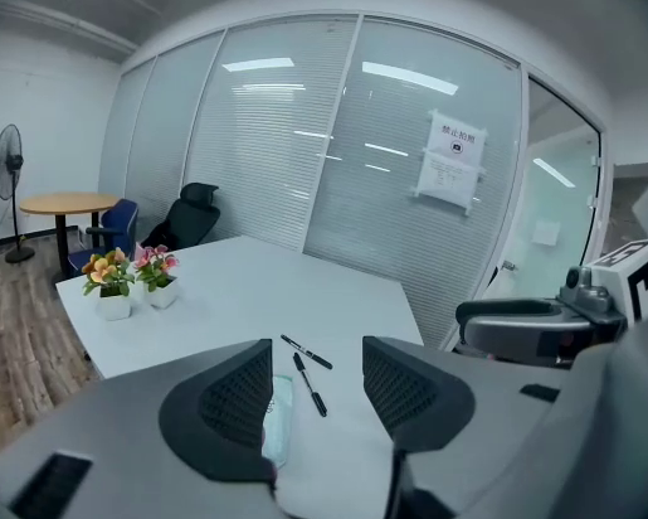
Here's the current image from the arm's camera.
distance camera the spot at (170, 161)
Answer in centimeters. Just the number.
120.2
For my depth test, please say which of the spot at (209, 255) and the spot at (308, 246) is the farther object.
spot at (308, 246)
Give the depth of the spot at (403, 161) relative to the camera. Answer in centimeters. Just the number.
89.1
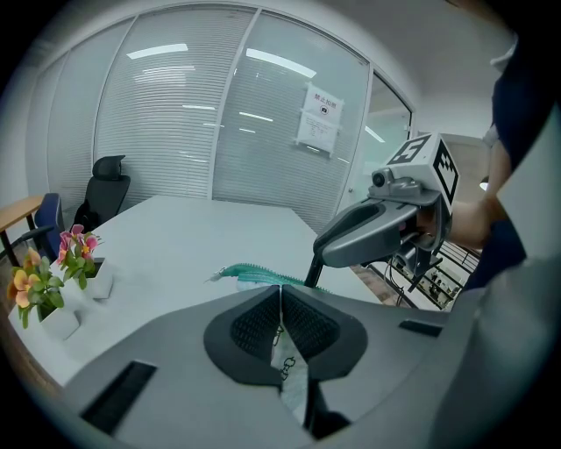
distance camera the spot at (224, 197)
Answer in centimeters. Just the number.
87.7
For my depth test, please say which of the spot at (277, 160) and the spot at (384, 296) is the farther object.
spot at (384, 296)
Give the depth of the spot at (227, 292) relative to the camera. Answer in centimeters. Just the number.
26.6
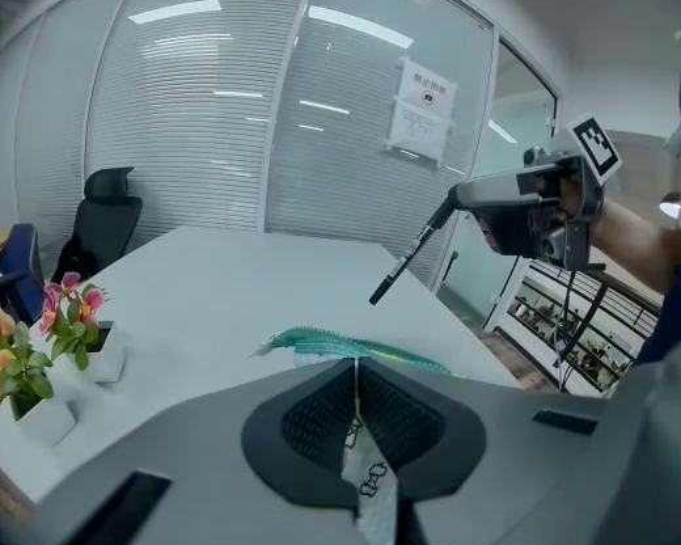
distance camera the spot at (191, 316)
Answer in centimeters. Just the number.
34.0
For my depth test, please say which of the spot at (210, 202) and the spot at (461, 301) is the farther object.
spot at (461, 301)
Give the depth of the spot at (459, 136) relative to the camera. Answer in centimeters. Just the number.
84.4
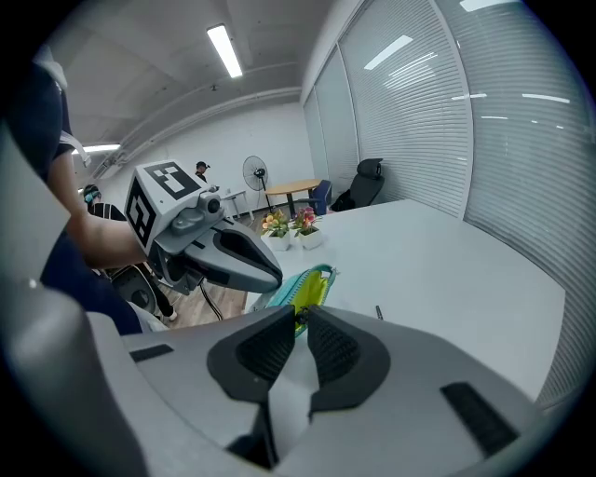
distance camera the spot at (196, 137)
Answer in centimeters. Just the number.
254.0
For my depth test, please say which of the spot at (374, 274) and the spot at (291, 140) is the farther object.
spot at (291, 140)
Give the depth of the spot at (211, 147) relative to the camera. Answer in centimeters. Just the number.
272.2
